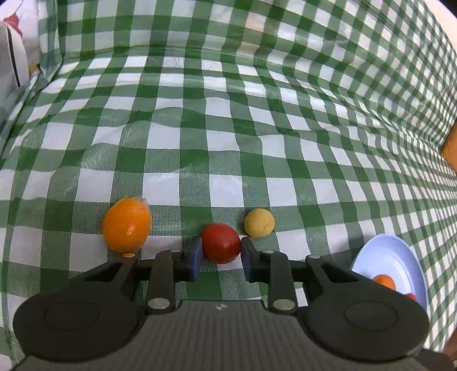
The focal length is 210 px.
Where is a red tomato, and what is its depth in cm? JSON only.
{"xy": [221, 240], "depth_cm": 15.1}
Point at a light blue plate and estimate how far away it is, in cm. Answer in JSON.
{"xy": [386, 254], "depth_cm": 20.5}
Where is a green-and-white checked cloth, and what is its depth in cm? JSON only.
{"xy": [318, 112], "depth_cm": 31.9}
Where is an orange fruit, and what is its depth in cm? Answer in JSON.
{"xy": [127, 223], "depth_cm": 13.3}
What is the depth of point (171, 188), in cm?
18.8
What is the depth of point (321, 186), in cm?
23.8
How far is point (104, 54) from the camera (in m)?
0.262
